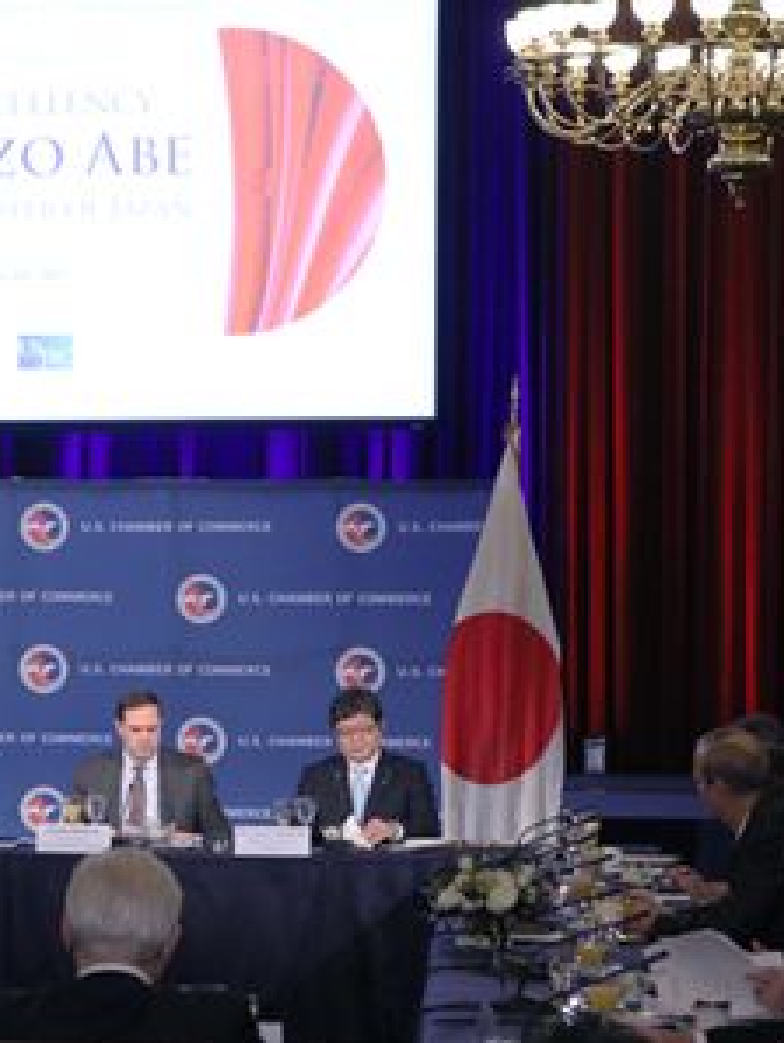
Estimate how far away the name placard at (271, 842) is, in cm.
824.2
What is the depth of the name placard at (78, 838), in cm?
832.0
